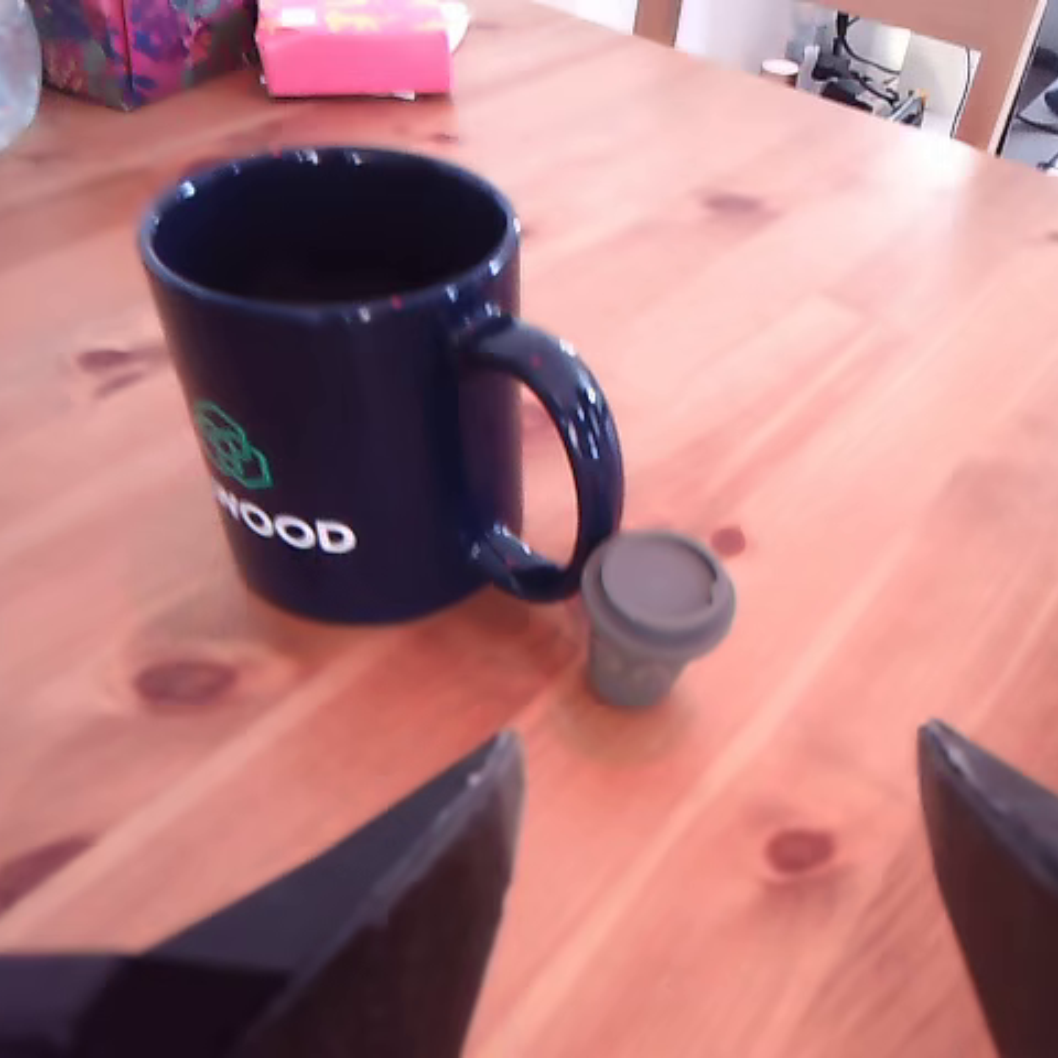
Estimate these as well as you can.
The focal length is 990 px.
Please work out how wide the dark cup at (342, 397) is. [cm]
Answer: Approx. 8.7 centimetres
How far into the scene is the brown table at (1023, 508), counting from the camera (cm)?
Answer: Approx. 32.4 centimetres
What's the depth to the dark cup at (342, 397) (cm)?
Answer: Approx. 21.2 centimetres
